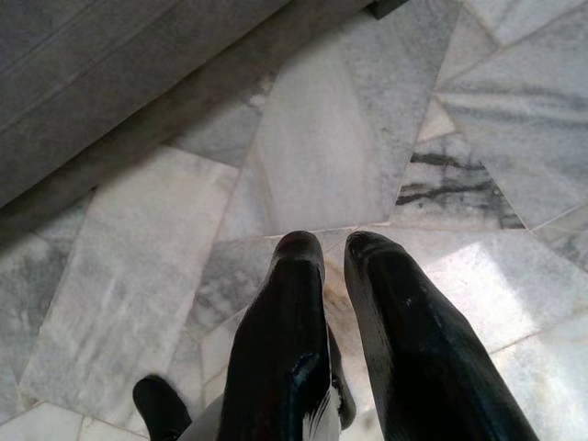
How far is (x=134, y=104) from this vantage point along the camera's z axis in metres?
0.493

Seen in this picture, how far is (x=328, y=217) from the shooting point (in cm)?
69.2

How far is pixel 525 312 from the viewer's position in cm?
62.6

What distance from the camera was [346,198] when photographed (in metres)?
0.690

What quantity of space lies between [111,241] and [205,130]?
0.299 m

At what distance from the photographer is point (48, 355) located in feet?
2.462

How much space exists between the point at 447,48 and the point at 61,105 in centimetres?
65.1

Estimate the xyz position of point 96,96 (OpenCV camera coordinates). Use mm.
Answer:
(-245, -149, 446)

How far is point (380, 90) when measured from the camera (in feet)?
2.311

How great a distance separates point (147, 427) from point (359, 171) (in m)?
0.592

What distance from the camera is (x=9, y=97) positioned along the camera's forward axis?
15.23 inches

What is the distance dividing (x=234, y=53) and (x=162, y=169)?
12.31 inches

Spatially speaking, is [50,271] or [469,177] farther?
[50,271]

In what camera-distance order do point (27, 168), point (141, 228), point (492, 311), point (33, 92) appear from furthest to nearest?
1. point (141, 228)
2. point (492, 311)
3. point (27, 168)
4. point (33, 92)

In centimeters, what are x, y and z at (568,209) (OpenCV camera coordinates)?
(46.8, -1.8, 63.9)

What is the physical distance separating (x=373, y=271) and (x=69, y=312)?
851 millimetres

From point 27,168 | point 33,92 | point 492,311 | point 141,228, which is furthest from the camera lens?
point 141,228

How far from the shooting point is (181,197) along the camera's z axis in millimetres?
743

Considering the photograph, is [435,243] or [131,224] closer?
[435,243]

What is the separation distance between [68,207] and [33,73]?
0.483 m

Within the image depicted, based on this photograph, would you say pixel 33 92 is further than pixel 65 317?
No

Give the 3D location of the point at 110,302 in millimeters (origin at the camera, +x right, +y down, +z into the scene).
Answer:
(-374, 167, 739)

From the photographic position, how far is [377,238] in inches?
3.61
